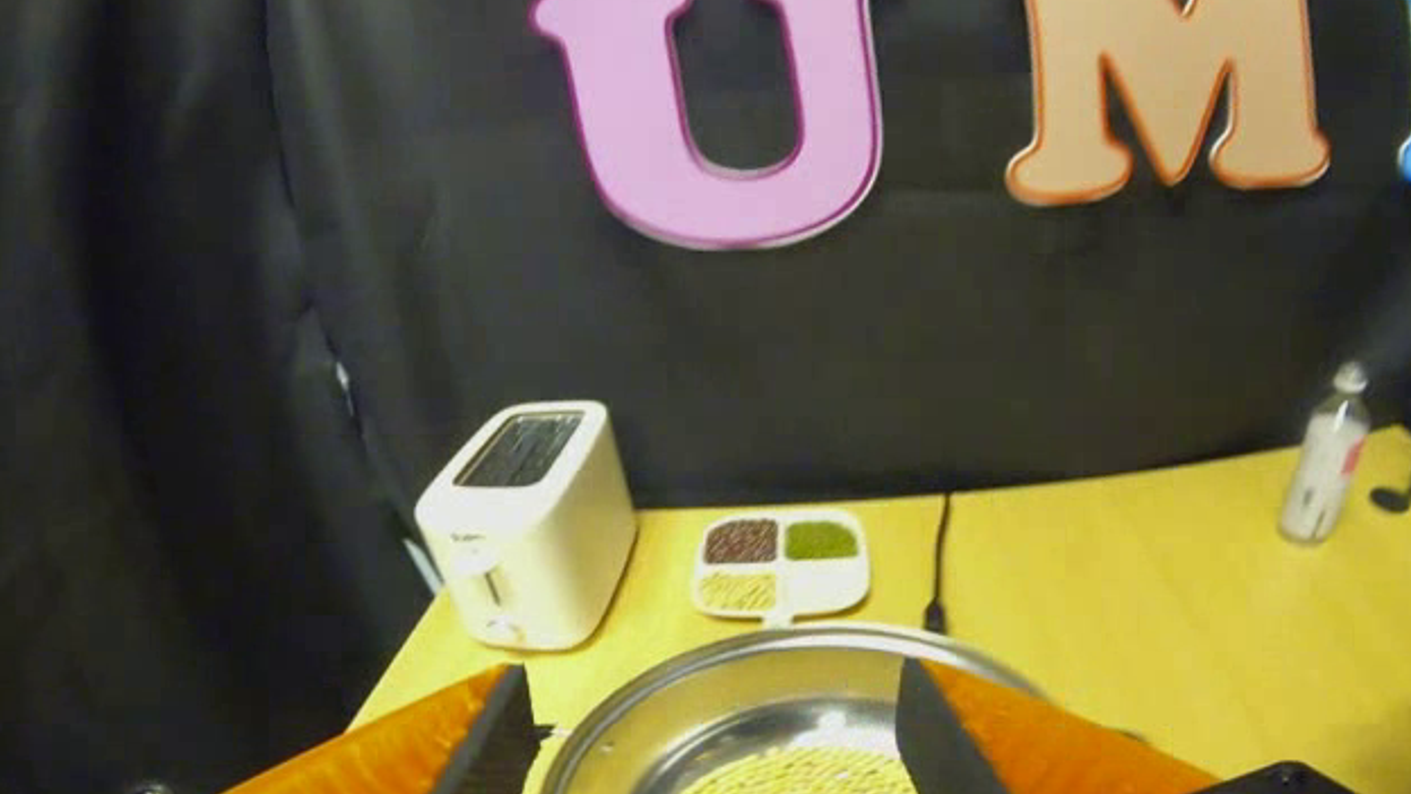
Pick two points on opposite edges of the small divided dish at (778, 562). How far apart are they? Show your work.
Actual size ≈ 15.4 cm
Edges: (695, 567), (867, 567)
Apparent size = 867 - 695 = 172 px
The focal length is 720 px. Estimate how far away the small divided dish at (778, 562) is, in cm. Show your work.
Depth = focal length × actual size / apparent size = 720 × 15.4 / 172 = 64.5 cm
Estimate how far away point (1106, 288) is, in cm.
57.5
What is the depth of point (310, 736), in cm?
64.0
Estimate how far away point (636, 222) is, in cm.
60.9
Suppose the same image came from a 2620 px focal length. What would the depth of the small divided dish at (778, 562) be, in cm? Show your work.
Depth = focal length × actual size / apparent size = 2620 × 15.4 / 172 = 234.6 cm
